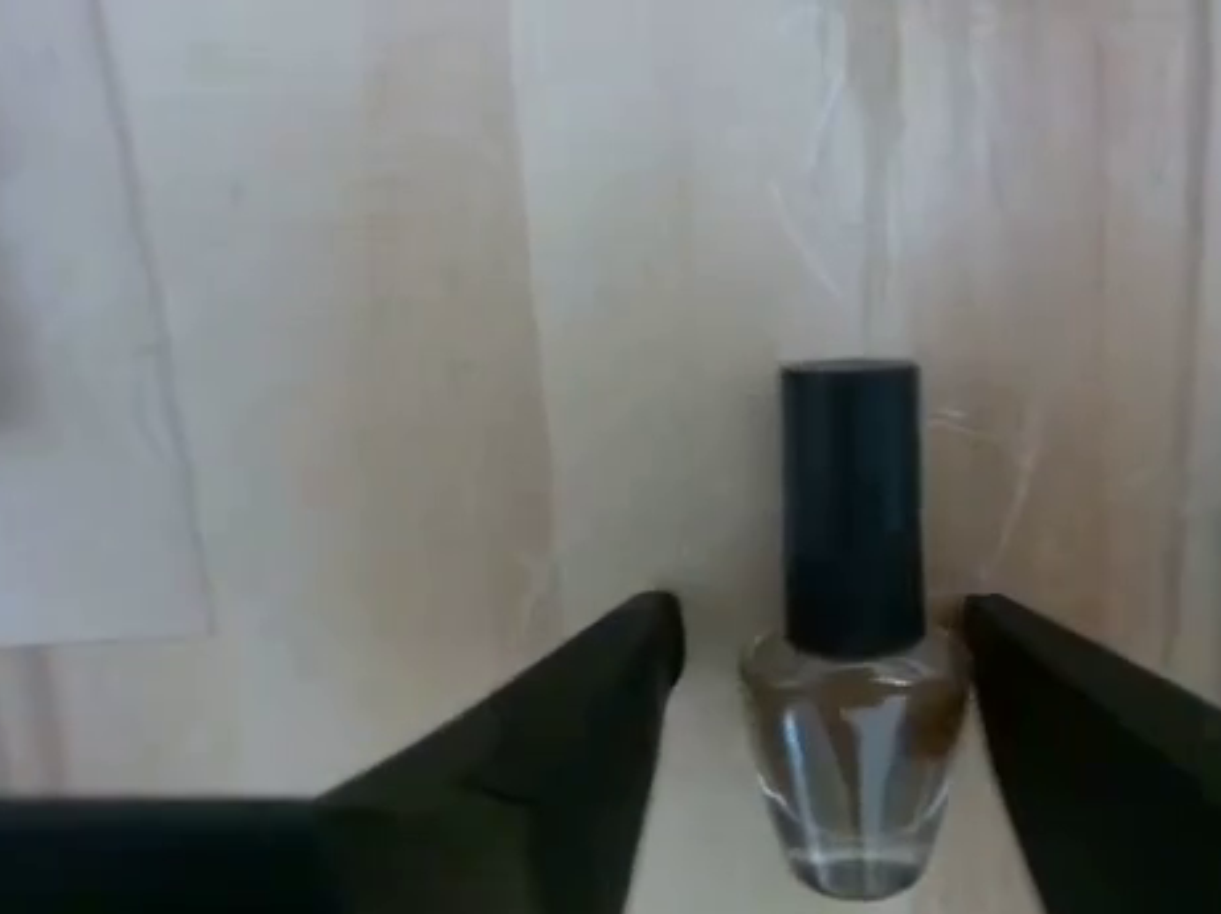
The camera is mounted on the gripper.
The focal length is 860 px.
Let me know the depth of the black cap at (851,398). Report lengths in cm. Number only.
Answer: 8.2
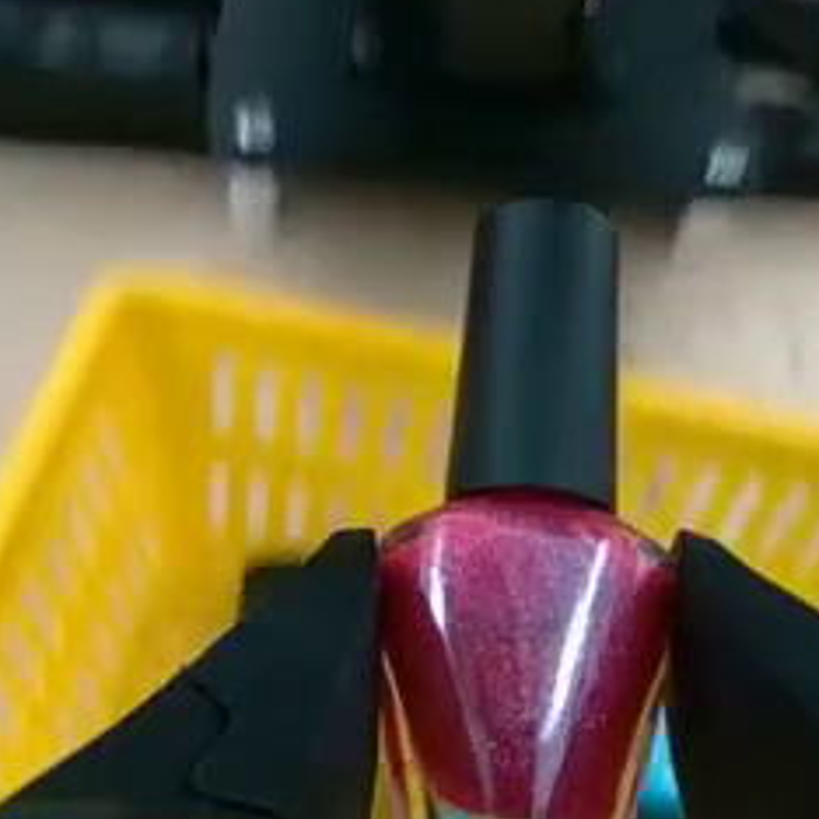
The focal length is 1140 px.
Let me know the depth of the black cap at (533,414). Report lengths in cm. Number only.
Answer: 10.3
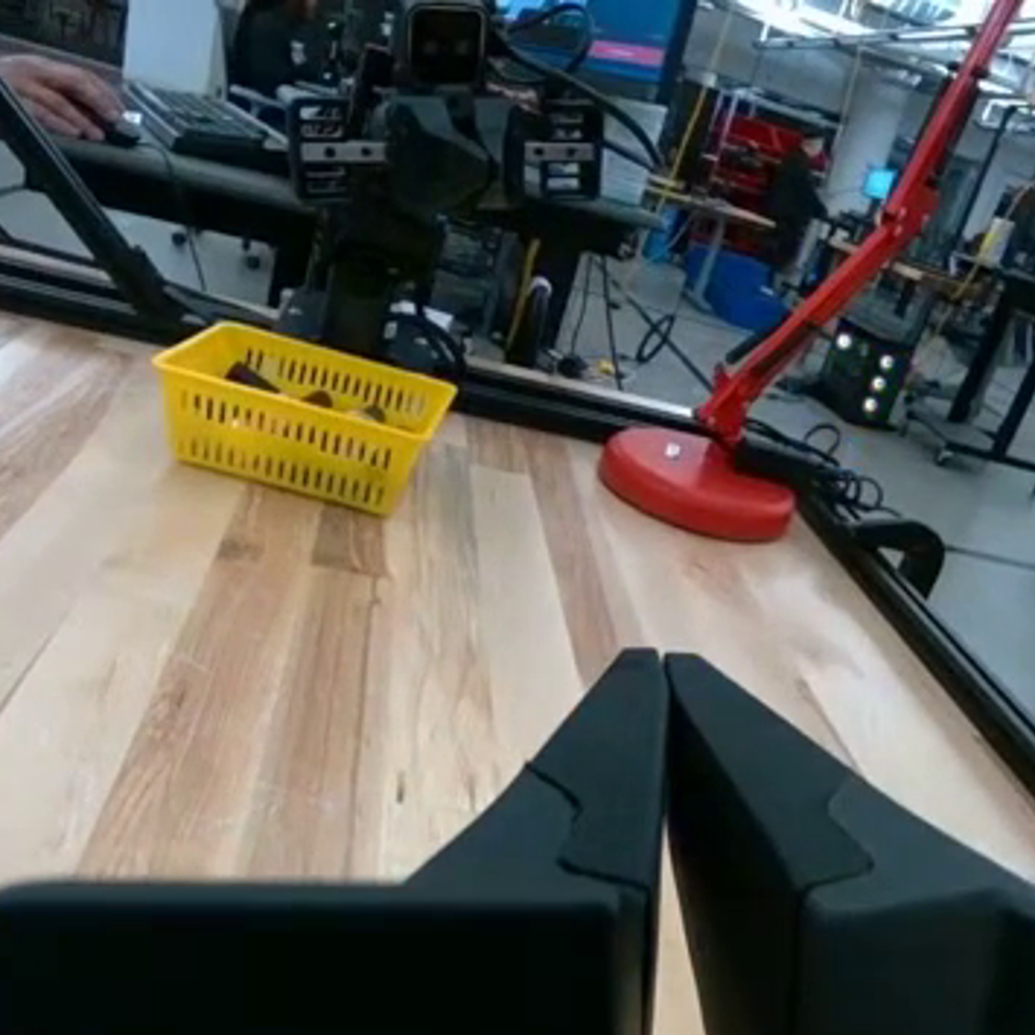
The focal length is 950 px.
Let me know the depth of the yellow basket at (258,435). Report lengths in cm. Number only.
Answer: 52.0
